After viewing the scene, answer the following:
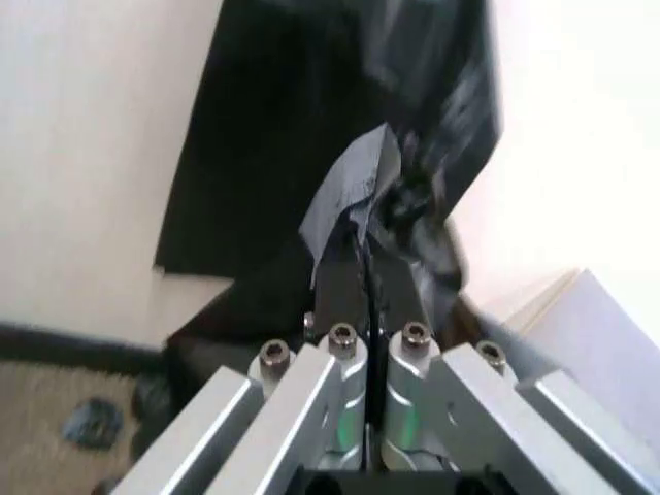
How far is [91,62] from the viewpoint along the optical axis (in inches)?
11.49

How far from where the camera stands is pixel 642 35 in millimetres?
404

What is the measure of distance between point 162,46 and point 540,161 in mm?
479

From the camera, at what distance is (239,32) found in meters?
0.262

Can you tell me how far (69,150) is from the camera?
1.060ft

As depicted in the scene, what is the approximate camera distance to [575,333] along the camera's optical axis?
0.631 m

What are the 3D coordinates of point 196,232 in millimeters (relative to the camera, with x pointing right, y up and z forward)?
(-134, 12, 336)

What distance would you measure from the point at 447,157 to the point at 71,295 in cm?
46.5

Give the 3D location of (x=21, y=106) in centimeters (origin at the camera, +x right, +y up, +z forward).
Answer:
(-27.7, 9.6, 29.6)

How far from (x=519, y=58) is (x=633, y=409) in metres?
0.487

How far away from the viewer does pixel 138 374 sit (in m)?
0.487

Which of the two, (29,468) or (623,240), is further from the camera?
(623,240)

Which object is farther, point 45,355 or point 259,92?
point 45,355

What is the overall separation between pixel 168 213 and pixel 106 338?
229mm

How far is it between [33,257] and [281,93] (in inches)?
12.54

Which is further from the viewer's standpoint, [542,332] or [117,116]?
[542,332]

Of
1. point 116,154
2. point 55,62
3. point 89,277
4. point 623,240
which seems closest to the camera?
point 55,62

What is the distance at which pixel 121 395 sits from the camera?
1.528ft

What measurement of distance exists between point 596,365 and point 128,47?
78.6cm

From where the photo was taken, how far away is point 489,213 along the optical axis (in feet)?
1.614

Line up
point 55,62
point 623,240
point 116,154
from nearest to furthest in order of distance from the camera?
point 55,62 < point 116,154 < point 623,240

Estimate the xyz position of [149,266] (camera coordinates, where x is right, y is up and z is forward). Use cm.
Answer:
(-22.5, -1.7, 41.2)

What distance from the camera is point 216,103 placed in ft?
0.928
